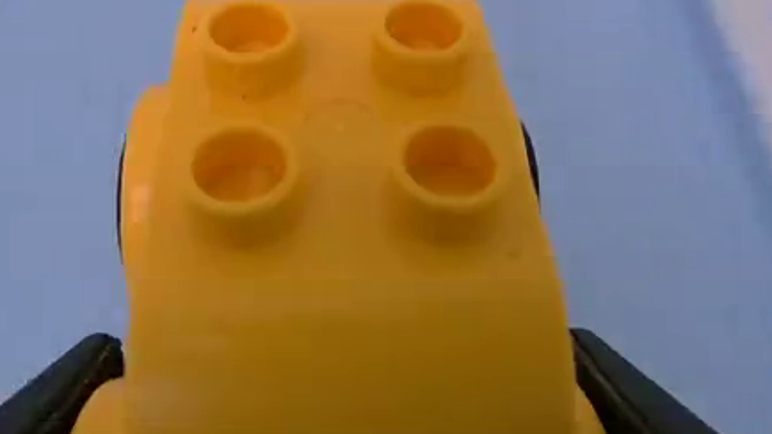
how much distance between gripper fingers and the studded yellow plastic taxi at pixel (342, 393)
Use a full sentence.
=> The distance separating the studded yellow plastic taxi at pixel (342, 393) from the fingertips is 3.2 cm.
